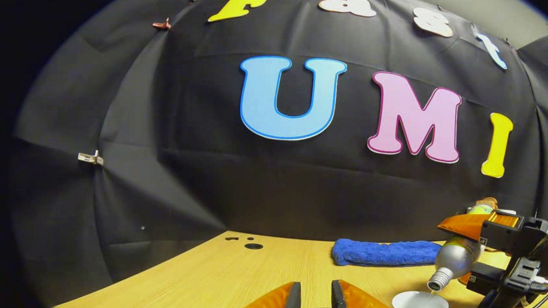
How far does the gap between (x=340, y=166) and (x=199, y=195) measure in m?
0.461

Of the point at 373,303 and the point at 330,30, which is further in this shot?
the point at 330,30

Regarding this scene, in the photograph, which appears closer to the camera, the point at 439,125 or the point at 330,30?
the point at 439,125

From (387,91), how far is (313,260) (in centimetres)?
60.7

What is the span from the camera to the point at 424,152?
531 millimetres

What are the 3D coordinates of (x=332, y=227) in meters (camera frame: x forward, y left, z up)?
(0.582, -0.179, -0.259)

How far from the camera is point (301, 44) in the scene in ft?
2.019

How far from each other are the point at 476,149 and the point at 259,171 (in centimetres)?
79.3

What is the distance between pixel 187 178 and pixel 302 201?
384 millimetres

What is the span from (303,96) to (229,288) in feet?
1.890

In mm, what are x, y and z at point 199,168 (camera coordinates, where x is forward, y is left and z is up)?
(633, 241, -44)

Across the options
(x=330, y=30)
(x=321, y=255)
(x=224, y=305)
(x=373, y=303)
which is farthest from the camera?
(x=330, y=30)

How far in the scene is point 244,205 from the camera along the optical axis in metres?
0.630

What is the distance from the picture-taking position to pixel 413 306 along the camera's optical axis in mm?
143

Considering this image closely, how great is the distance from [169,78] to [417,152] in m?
0.904

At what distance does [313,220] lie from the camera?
0.594 m

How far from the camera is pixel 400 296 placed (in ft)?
0.544

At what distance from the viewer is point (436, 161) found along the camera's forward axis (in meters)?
0.519

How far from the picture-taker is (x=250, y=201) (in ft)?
2.053

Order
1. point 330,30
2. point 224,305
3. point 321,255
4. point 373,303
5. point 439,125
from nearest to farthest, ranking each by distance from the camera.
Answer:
1. point 373,303
2. point 224,305
3. point 321,255
4. point 439,125
5. point 330,30

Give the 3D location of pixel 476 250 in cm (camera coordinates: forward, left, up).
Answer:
(12.3, -23.0, -11.8)

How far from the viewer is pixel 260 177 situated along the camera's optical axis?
2.019 feet

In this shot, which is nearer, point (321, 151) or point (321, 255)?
point (321, 255)
